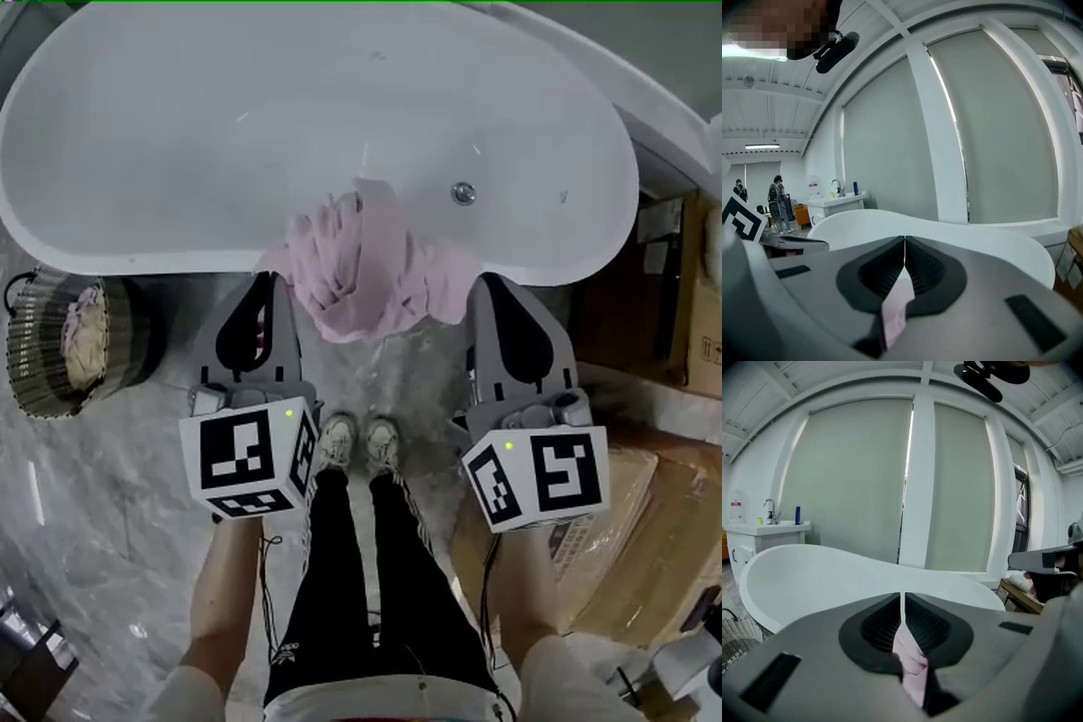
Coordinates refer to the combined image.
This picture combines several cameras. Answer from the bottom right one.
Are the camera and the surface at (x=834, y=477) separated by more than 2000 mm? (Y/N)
N.
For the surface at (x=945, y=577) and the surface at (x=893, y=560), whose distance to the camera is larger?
The surface at (x=893, y=560).
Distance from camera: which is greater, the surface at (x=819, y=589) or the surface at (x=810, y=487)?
The surface at (x=810, y=487).
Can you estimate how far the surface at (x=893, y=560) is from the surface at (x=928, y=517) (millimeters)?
About 480 mm.
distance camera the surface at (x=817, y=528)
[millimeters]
About 901 mm.
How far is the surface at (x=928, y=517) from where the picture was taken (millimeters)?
About 799 mm.
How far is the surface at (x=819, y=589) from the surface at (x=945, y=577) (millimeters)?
About 940 mm.
